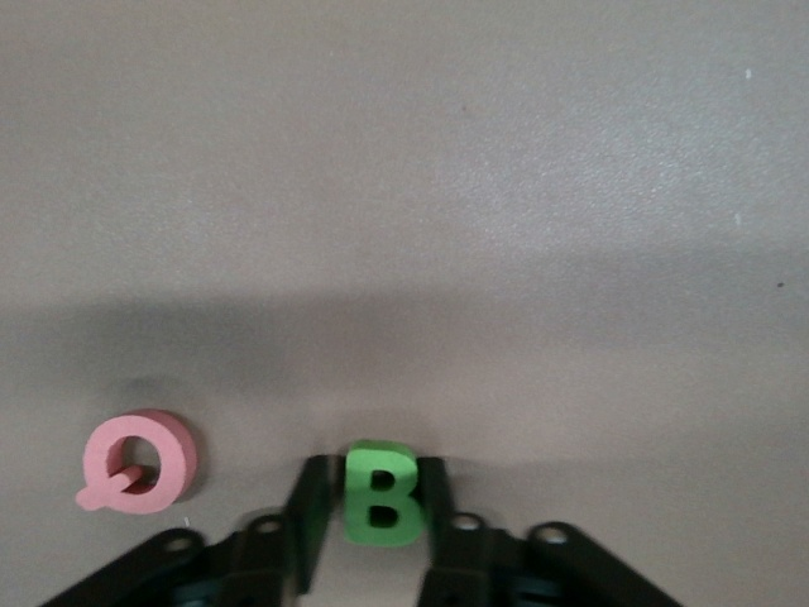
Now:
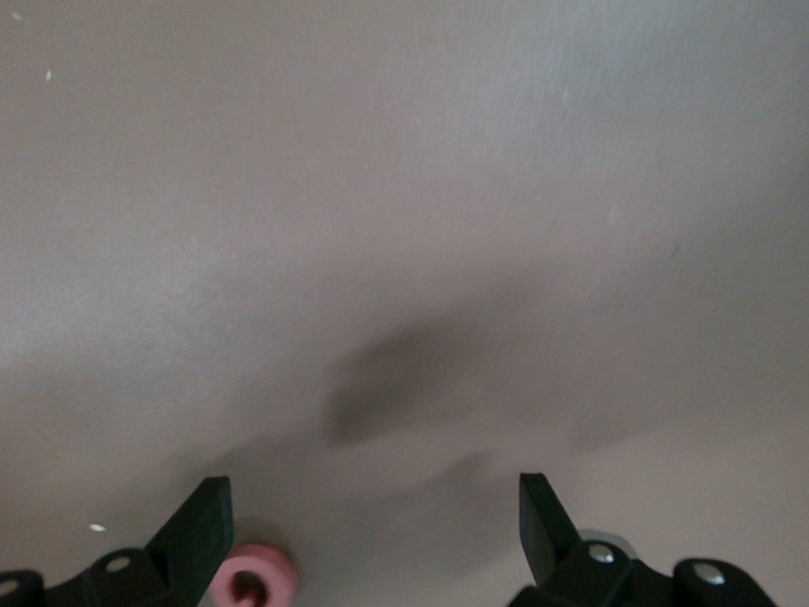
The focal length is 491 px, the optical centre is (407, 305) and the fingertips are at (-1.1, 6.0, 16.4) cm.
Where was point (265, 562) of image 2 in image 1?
[168, 433]
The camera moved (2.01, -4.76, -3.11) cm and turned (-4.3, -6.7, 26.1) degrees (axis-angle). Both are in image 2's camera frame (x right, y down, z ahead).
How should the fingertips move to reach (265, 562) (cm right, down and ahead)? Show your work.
Same point in image 1: (168, 433)
Lens distortion: small
Corrected for the turn = (168, 433) rotated by (4.3, 6.7, -26.1) degrees = (304, 465)
Disparity in y = 465 − 562 = -97 px
Pixels from centre = 465 − 305 = 160 px
Depth = (focal length × move down − pixels from centre × move ahead) ÷ disparity = (491 × (-4.76) − 160 × (-3.11)) ÷ (-97) = (-2337.16 − (-497.6)) ÷ (-97) = -1839.56 ÷ (-97) = 19.0 cm
Right of the camera ≈ -5.5 cm
Down from the camera ≈ 10.1 cm
Offset = (right, down, depth) − fingertips = (-5.5, 10.1, 19.0) − (-1.1, 6.0, 16.4) = (-4.4, 4.1, 2.6) cm
Would closing now pinch that exact spot? no
